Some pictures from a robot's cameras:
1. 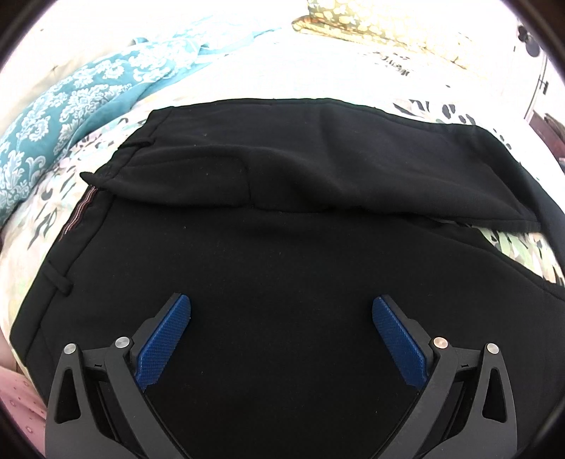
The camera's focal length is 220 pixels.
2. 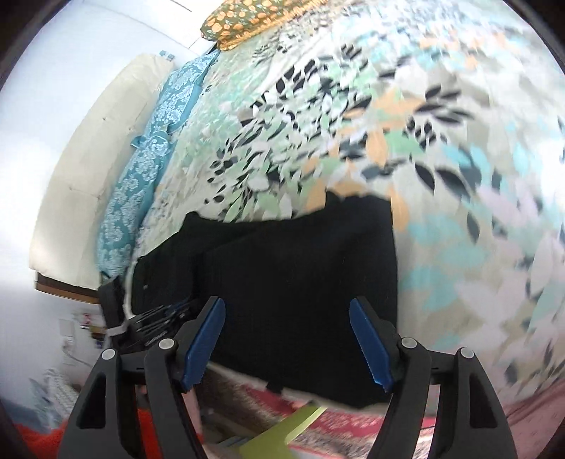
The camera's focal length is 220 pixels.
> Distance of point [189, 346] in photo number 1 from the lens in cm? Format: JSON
{"answer_cm": 9.2}
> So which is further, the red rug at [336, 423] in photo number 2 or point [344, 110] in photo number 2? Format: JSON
{"answer": "red rug at [336, 423] in photo number 2"}
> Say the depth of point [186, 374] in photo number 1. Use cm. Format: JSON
{"answer_cm": 8.4}
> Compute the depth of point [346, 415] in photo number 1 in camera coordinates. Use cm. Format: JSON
{"answer_cm": 7.3}
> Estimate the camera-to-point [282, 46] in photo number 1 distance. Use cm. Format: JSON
{"answer_cm": 50.4}
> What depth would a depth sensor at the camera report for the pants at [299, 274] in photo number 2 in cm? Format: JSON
{"answer_cm": 22.2}
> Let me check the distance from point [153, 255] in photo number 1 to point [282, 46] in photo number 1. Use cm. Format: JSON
{"answer_cm": 72.6}
